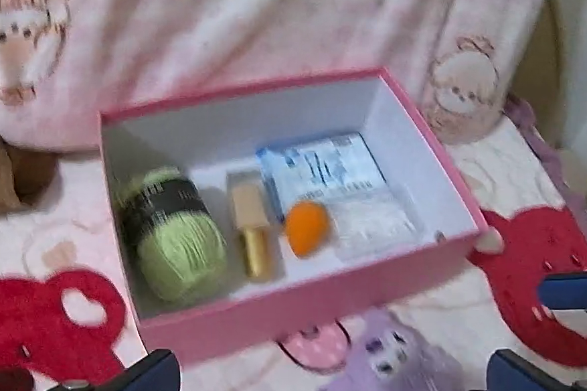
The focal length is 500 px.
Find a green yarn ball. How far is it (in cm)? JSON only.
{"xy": [173, 234], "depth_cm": 38.6}
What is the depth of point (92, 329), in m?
0.402
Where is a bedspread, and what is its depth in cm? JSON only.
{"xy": [9, 308], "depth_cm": 38.7}
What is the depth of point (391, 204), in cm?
50.8
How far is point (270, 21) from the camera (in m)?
0.447
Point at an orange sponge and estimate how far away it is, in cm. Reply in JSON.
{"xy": [307, 227], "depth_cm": 46.5}
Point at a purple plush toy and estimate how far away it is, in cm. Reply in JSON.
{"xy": [401, 361], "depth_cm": 40.3}
